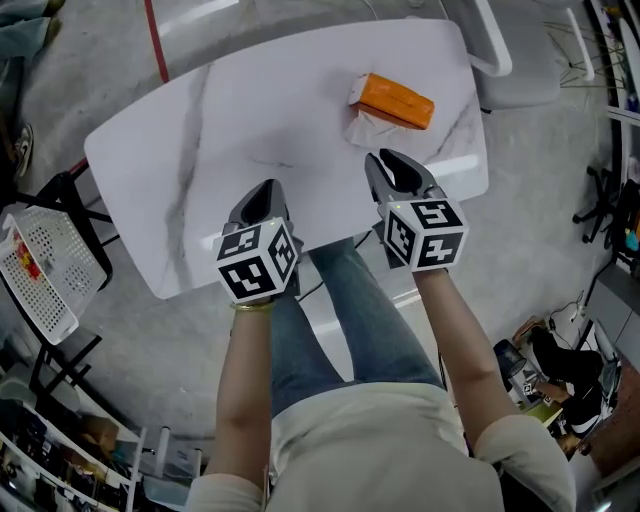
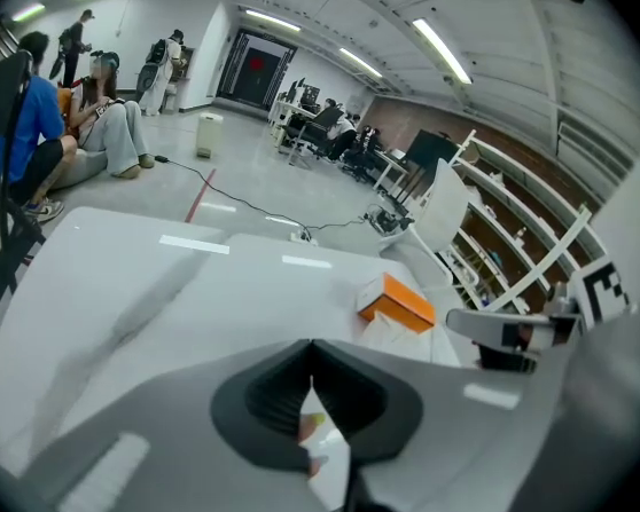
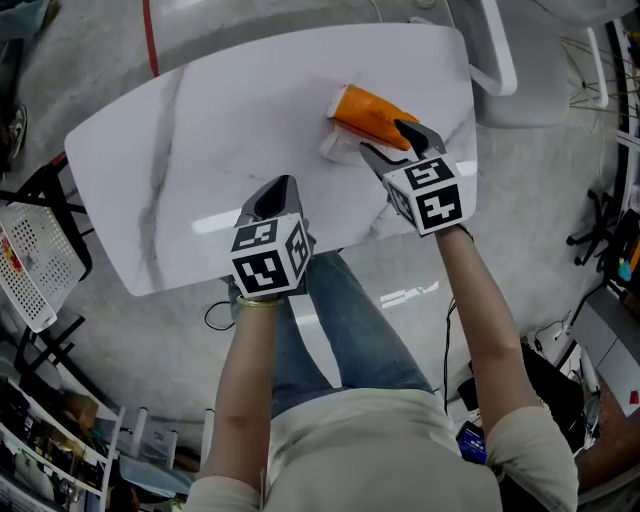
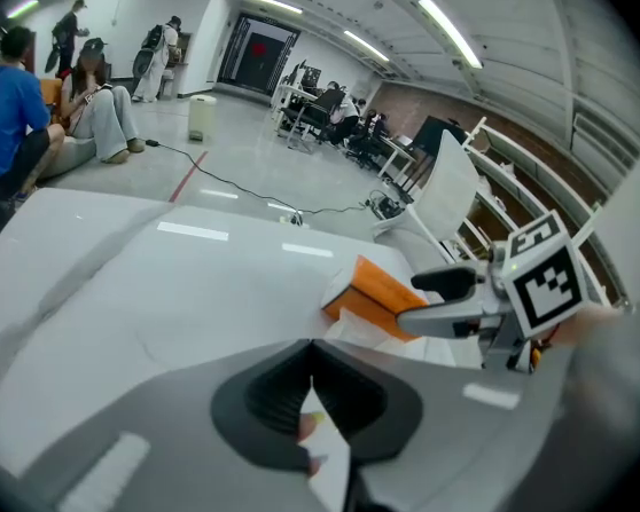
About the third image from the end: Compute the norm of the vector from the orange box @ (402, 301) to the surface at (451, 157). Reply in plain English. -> The surface at (451, 157) lies at a distance from the orange box @ (402, 301) of about 3.63 m.
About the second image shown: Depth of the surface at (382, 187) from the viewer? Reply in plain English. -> The surface at (382, 187) lies at roughly 4.01 m from the camera.
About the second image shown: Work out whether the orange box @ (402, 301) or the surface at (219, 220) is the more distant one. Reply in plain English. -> Out of the orange box @ (402, 301) and the surface at (219, 220), the one further from the camera is the surface at (219, 220).
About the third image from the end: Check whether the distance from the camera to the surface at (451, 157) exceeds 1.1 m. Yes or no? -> Yes.
